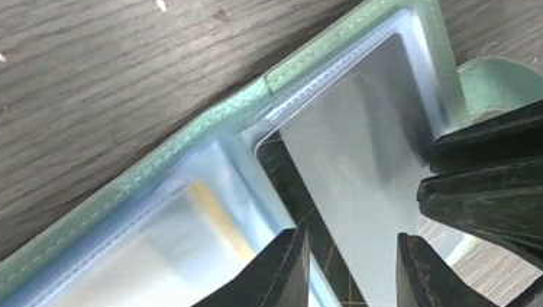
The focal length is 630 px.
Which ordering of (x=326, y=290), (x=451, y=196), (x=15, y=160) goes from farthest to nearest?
1. (x=326, y=290)
2. (x=451, y=196)
3. (x=15, y=160)

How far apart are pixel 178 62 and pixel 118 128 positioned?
20mm

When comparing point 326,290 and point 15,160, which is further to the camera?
point 326,290

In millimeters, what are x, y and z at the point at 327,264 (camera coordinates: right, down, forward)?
(17, 33, 183)

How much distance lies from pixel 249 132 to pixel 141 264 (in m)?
0.041

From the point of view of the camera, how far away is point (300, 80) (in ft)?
0.542

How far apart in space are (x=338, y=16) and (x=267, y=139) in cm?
3.9

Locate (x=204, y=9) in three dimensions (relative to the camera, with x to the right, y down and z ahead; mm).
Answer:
(-15, -33, 150)

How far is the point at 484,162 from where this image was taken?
0.578 feet

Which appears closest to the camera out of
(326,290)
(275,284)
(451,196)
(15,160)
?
(275,284)

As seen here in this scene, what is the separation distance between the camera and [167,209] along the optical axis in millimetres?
154

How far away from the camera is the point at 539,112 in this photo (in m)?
0.162

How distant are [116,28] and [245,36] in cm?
3.2

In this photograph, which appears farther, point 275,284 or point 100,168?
point 100,168

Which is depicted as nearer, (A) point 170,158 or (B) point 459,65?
(A) point 170,158

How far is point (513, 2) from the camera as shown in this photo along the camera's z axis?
207 mm

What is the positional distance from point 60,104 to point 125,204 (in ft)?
0.089

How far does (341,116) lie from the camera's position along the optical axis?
172mm

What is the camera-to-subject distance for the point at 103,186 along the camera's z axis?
5.92 inches

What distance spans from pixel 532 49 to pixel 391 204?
8.5cm

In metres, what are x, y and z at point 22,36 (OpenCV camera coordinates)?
(-0.049, -0.023, 0.132)

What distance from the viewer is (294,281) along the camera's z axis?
4.79 inches

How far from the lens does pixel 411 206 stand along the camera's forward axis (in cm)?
19.3
